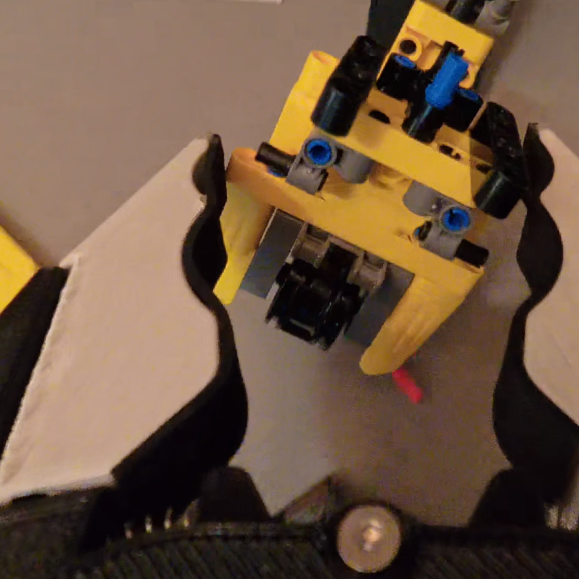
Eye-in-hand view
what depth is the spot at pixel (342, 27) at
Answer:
approximately 27.9 centimetres
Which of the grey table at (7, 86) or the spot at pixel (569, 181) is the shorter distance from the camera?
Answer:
the spot at pixel (569, 181)
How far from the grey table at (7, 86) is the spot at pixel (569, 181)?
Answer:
approximately 25.6 centimetres
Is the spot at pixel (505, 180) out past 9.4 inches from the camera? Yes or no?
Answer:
no
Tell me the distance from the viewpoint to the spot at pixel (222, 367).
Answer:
approximately 7.8 centimetres
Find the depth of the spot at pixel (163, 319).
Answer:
approximately 8.6 centimetres
